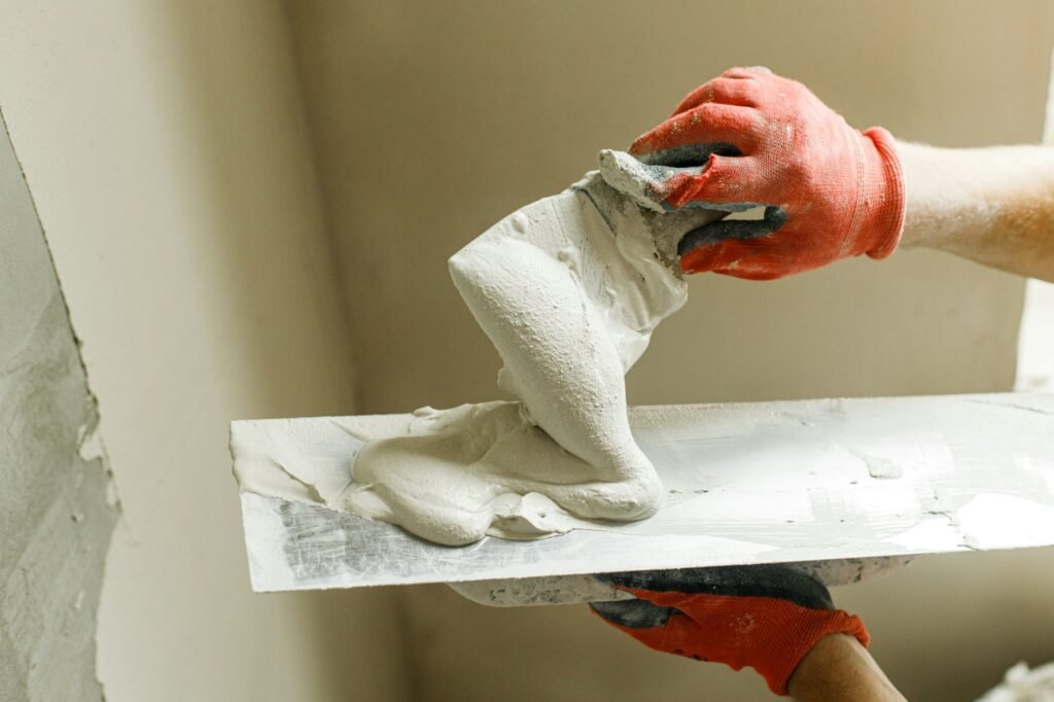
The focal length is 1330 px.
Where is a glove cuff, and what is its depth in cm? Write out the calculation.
Pixel: (878, 198)
Edges: (875, 258), (881, 128)
Span in pixels = sqrt((881 - 875)**2 + (258 - 128)**2) = 130 px
Actual span ~ 8.0 cm
Depth = focal length * actual span / span in pixels = 1330 * 8.0 / 130 = 81.8 cm
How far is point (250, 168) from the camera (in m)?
0.98
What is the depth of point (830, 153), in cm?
78.5
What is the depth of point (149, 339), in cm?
81.7
